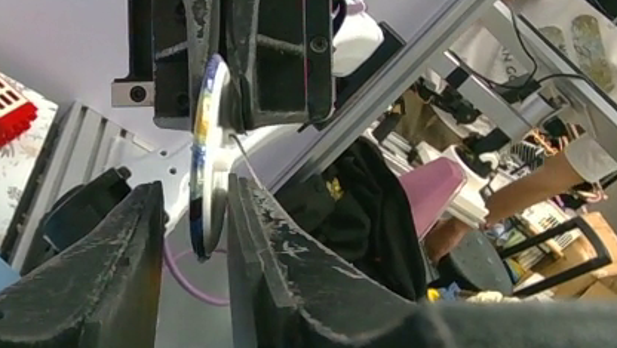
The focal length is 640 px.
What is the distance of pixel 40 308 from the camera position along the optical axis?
70mm

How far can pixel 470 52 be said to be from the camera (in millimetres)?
928

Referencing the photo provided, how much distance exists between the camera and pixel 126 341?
0.09 meters

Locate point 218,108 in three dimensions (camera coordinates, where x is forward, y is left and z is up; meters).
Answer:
(0.141, 0.020, 0.015)

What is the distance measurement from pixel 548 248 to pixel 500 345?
132.53 inches

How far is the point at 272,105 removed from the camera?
0.21 m

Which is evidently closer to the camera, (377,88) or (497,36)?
(377,88)

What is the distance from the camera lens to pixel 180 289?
0.69 m

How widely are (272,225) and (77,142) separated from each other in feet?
2.22

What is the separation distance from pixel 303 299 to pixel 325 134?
2.485ft

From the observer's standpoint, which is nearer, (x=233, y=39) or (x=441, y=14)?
(x=233, y=39)

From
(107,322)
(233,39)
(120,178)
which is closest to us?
(107,322)

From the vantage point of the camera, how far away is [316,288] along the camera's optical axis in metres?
0.08

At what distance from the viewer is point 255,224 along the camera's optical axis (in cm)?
10.9

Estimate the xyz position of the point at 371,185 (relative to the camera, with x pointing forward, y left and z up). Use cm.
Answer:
(93.3, -8.5, -1.5)

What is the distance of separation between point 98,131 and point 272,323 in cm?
75.9

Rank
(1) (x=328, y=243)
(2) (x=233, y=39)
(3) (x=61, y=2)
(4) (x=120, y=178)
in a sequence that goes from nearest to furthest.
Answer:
(2) (x=233, y=39) → (4) (x=120, y=178) → (3) (x=61, y=2) → (1) (x=328, y=243)

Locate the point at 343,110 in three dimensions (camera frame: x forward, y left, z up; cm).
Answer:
(81.8, -4.1, 8.1)

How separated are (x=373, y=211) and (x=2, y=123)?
1.689ft

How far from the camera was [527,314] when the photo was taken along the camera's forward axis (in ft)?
0.12

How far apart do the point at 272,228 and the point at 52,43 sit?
2.357 ft

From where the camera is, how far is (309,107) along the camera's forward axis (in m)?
0.22

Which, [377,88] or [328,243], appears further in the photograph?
[328,243]
